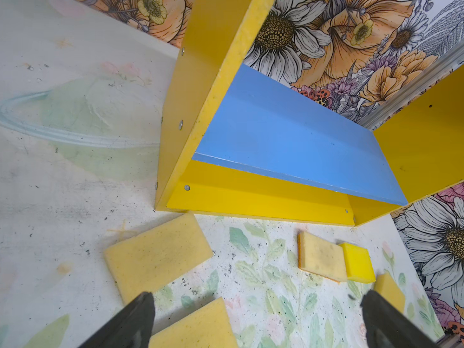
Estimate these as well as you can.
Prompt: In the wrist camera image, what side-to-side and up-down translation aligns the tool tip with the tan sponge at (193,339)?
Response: Left: 3.0in, then down: 7.0in

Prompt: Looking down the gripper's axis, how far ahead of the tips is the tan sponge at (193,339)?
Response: 3.4in

